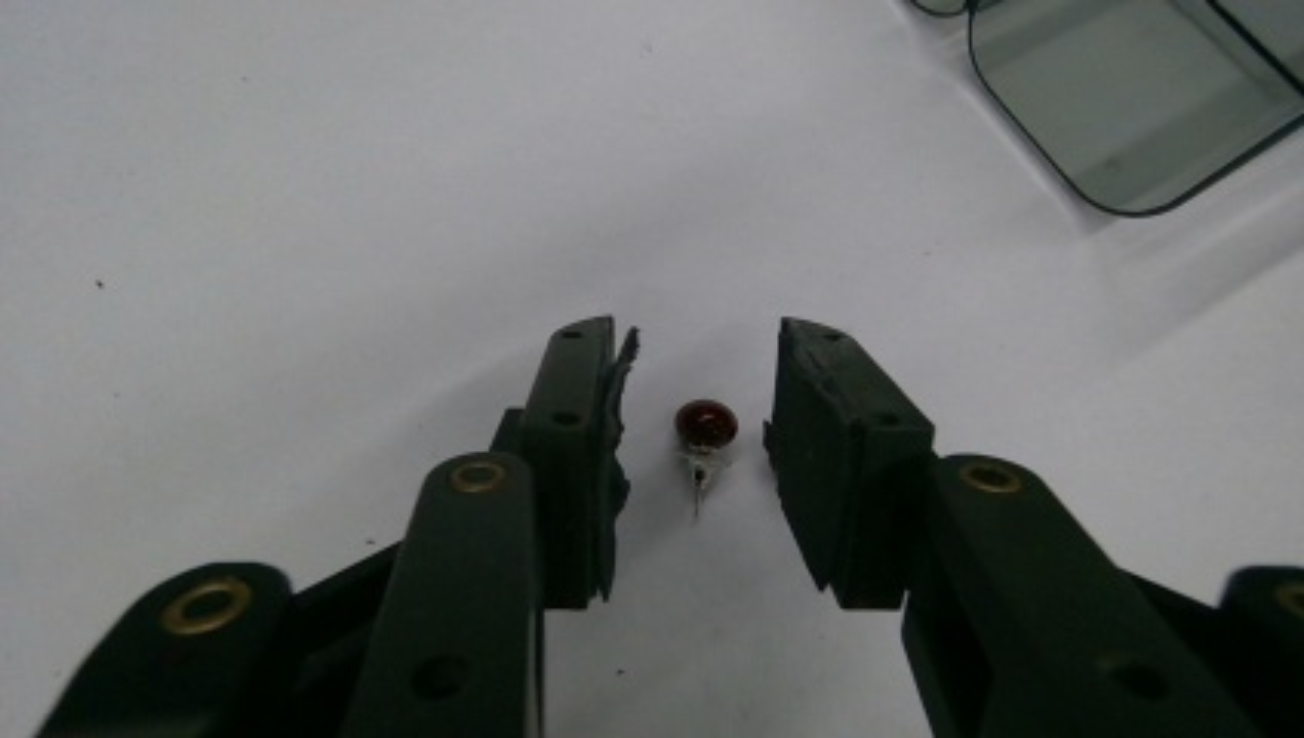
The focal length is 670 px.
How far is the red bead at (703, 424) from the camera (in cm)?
12.7
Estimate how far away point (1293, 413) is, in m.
0.134
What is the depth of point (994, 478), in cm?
7.4
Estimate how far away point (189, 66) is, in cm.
15.2
